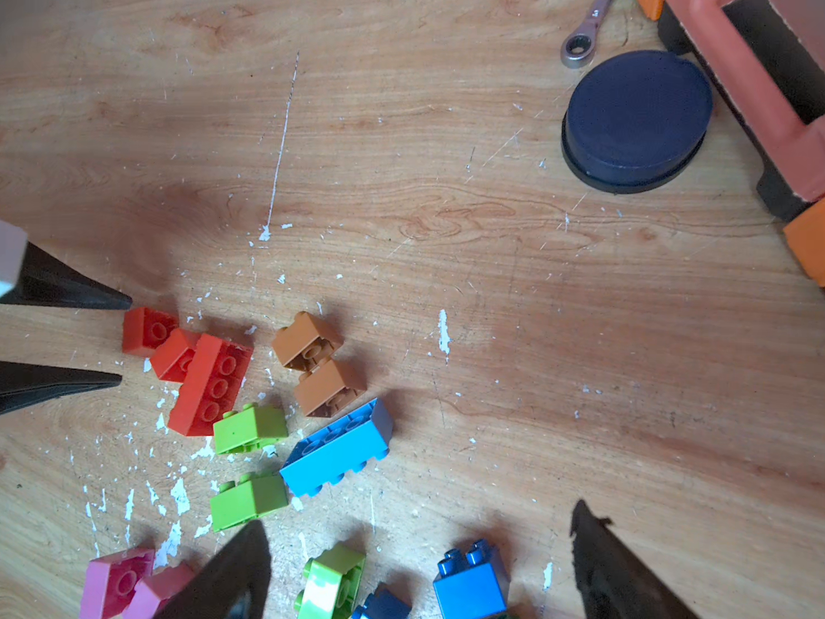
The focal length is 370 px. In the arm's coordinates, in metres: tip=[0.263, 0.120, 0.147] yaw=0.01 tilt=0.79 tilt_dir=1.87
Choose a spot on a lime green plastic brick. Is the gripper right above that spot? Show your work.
Lime green plastic brick: pixel (334, 571)
Going straight down, the gripper lands at: (488, 485)
Error right in the picture ≈ -0.082 m
Error up in the picture ≈ -0.041 m
Picture right, in the arm's axes = (cos(yaw), sin(yaw)) = (cos(0.01), sin(0.01)) = (1.000, 0.010)
Picture up, in the arm's axes = (-sin(yaw), cos(yaw)) = (-0.010, 1.000)
Move = error right * picture right + error up * picture up = -0.082 * (1.000, 0.010) + (-0.041) * (-0.010, 1.000) = (-0.082, -0.042) m
Target = tip + move = (0.263, 0.120) + (-0.082, -0.042) = (0.181, 0.078) m
Length of the move = sqrt((-0.082)^2 + (-0.042)^2) = 0.092 m
Lined up (within 0.02 m)? 0.092 >= 0.02, so no
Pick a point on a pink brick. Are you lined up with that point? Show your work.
Pink brick: pixel (115, 573)
Going straight down, the gripper lands at: (488, 485)
Error right in the picture ≈ -0.244 m
Error up in the picture ≈ -0.058 m
Picture right, in the arm's axes = (cos(yaw), sin(yaw)) = (cos(0.01), sin(0.01)) = (1.000, 0.010)
Picture up, in the arm's axes = (-sin(yaw), cos(yaw)) = (-0.010, 1.000)
Move = error right * picture right + error up * picture up = -0.244 * (1.000, 0.010) + (-0.058) * (-0.010, 1.000) = (-0.243, -0.060) m
Target = tip + move = (0.263, 0.120) + (-0.243, -0.060) = (0.020, 0.060) m
Length of the move = sqrt((-0.243)^2 + (-0.060)^2) = 0.250 m
Lined up (within 0.02 m)? 0.250 >= 0.02, so no
